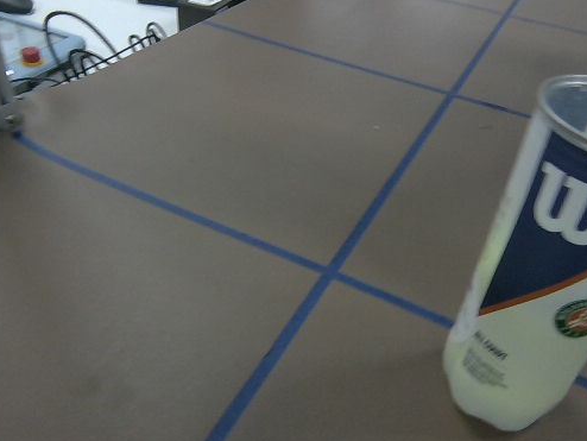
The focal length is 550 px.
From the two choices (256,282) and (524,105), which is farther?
(524,105)

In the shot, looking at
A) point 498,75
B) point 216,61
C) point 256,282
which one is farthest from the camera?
point 498,75

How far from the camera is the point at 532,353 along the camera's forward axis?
0.986ft

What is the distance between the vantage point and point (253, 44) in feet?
2.61

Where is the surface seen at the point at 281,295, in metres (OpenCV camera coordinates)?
(-0.010, 0.058, 0.426)

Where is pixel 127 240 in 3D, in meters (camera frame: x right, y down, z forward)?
(-0.138, 0.017, 0.457)

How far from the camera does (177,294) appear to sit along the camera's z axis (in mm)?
417

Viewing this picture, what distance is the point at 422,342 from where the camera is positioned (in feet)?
1.32

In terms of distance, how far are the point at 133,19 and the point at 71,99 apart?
549mm

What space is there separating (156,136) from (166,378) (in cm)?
30.2

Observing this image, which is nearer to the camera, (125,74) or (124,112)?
(124,112)

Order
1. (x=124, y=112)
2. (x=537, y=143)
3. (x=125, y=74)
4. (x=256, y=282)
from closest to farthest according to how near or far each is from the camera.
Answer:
1. (x=537, y=143)
2. (x=256, y=282)
3. (x=124, y=112)
4. (x=125, y=74)

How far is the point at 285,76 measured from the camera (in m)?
0.72

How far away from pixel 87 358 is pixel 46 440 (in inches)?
2.30

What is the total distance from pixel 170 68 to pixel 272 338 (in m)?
0.45

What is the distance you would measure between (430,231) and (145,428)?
0.30 meters

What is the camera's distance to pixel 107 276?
1.392 ft

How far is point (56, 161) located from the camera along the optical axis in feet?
1.75

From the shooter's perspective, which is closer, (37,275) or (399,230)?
(37,275)

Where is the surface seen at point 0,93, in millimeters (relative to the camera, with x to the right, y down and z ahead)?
(-294, -128, 547)

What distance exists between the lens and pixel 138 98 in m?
0.64

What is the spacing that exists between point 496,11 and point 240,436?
94.7 cm

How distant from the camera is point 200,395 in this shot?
0.35 metres
